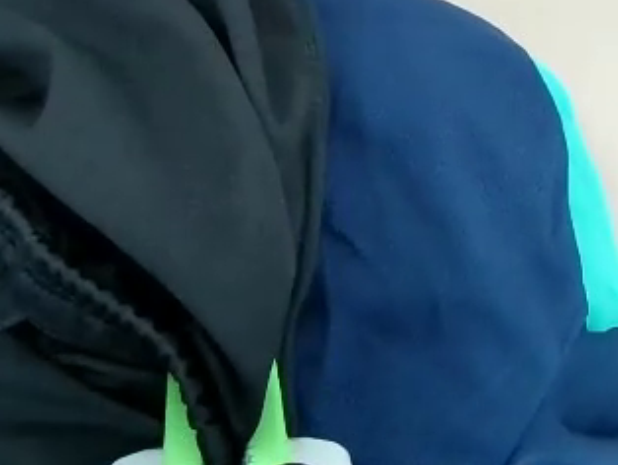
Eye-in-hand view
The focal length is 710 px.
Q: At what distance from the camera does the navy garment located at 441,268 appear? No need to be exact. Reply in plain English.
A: The image puts the navy garment located at 441,268 at a depth of 7 in.
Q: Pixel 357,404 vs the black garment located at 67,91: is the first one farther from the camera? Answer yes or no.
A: Yes.
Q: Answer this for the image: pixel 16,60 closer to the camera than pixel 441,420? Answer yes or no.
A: Yes.
